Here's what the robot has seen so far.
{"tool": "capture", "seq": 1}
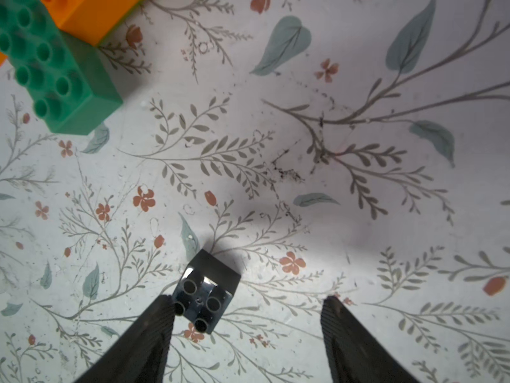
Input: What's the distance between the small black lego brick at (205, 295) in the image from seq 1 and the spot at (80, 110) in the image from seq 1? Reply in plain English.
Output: About 113 mm, straight-line.
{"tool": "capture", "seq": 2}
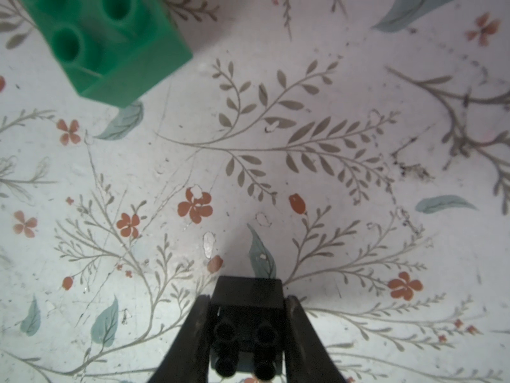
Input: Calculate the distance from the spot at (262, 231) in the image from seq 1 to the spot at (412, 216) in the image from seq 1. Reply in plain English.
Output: Roughly 82 mm.
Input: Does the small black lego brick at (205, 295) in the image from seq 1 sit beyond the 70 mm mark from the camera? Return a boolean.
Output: true
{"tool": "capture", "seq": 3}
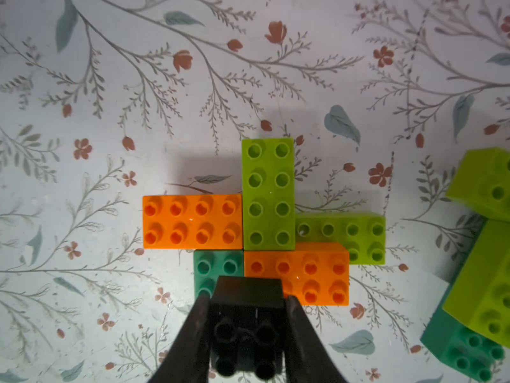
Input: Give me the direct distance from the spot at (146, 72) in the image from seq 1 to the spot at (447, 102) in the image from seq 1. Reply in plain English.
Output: Estimated: 165 mm.
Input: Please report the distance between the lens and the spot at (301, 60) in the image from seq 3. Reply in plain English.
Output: Around 164 mm.
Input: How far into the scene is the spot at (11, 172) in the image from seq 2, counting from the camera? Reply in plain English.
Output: Roughly 105 mm from the viewpoint.
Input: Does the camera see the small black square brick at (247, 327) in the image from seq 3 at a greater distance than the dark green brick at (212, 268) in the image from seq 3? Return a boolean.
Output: false
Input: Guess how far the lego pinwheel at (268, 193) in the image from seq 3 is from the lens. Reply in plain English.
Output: Estimated at 127 mm.
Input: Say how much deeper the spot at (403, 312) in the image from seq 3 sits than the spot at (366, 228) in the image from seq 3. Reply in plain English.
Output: My estimate is 27 mm.
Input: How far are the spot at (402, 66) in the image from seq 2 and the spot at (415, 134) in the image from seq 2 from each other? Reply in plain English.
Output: The distance is about 26 mm.
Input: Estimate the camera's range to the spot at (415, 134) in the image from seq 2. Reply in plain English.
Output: The spot at (415, 134) in the image from seq 2 sits about 93 mm away.
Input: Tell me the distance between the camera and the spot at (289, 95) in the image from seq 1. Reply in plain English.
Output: The spot at (289, 95) in the image from seq 1 sits about 118 mm away.
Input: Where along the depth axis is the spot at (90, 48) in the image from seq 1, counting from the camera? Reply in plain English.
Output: About 110 mm from the camera.
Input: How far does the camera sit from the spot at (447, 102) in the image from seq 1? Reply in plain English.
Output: The depth is 107 mm.
